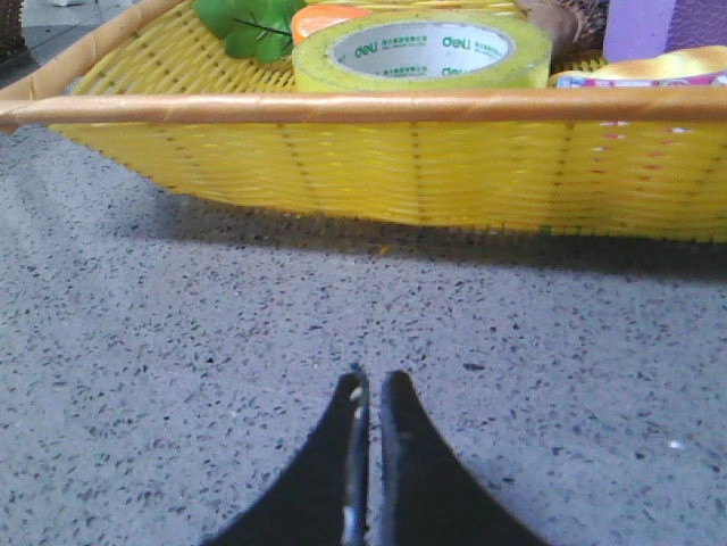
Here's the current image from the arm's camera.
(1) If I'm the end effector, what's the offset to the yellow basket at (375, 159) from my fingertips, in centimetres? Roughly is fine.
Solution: 0 cm to the right; 4 cm up; 10 cm forward
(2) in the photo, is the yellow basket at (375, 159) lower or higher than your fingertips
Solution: higher
